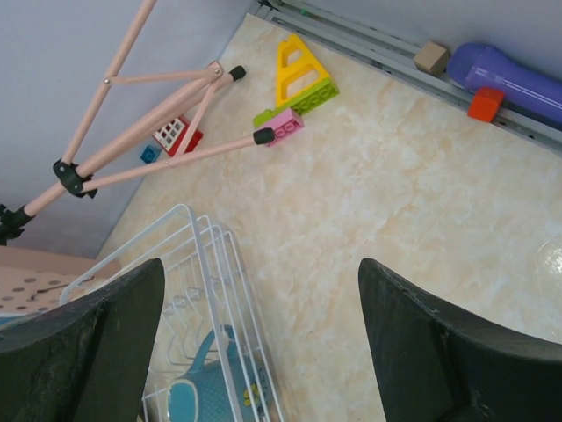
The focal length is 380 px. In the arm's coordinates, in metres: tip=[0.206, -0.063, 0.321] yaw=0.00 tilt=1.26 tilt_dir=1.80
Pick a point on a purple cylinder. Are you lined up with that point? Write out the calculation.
Purple cylinder: pixel (479, 66)
Going straight down, the gripper lands at: (442, 311)
Error right in the picture ~ 0.079 m
Error up in the picture ~ 0.250 m
Picture right, in the arm's axes = (cos(yaw), sin(yaw)) = (cos(0.00), sin(0.00)) = (1.000, 0.000)
Picture up, in the arm's axes = (-sin(yaw), cos(yaw)) = (0.000, 1.000)
Move = error right * picture right + error up * picture up = 0.079 * (1.000, 0.000) + 0.250 * (0.000, 1.000) = (0.079, 0.250) m
Target = tip + move = (0.206, -0.063) + (0.079, 0.250) = (0.285, 0.187) m
Length of the move = sqrt(0.079**2 + 0.250**2) = 0.262 m
Lined up (within 0.02 m)? 0.262 >= 0.02, so no
